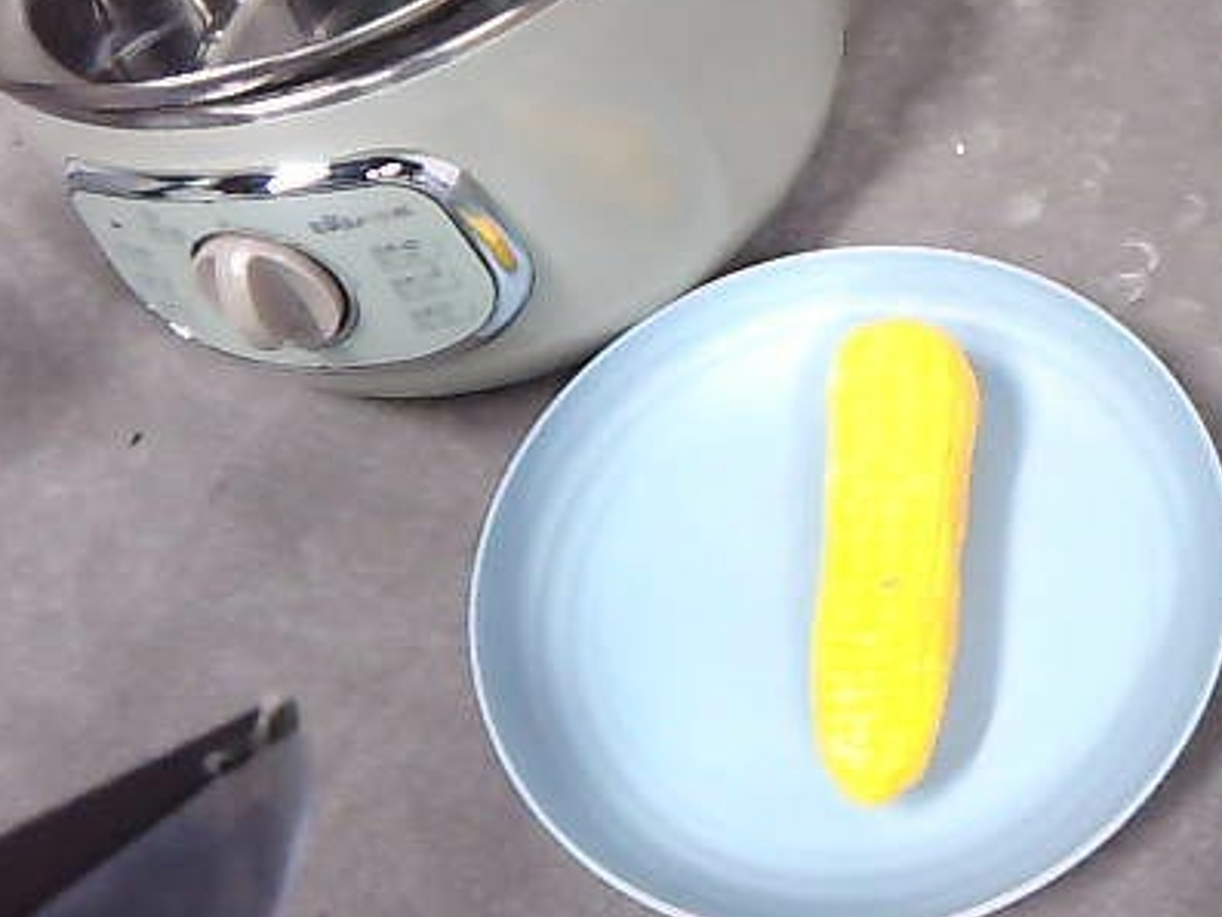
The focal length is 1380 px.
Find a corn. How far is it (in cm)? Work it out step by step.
Location: (897, 549)
Edges: (864, 805), (911, 321)
Apparent span = √((911 − 864)² + (805 − 321)²) = 486 px
True span ≈ 12.9 cm
Distance from the camera = focal length × true span / apparent span = 1380 × 12.9 / 486 = 36.6 cm
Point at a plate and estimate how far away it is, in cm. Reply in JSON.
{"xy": [687, 656], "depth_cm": 37.3}
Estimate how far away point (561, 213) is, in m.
0.368
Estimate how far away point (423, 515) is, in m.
0.423
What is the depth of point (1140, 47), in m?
0.462
